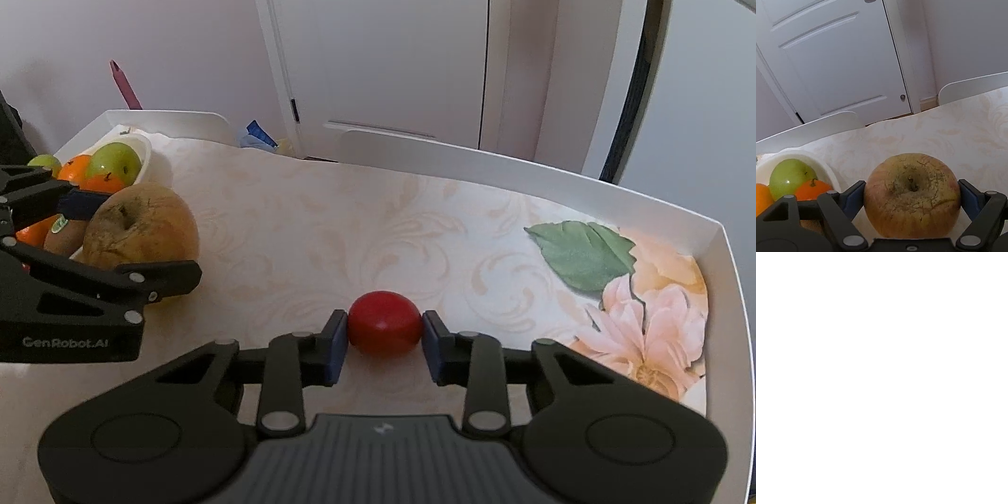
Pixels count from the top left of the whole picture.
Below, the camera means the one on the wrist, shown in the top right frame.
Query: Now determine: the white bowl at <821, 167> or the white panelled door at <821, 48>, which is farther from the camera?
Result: white panelled door
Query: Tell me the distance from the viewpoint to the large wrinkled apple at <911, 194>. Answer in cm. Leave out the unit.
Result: 11.6
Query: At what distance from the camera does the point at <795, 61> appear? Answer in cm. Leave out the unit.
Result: 105.5
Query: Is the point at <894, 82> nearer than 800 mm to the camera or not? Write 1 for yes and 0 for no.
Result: 0
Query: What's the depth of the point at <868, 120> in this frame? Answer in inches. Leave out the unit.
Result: 55.9
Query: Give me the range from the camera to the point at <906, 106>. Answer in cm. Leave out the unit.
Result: 136.1
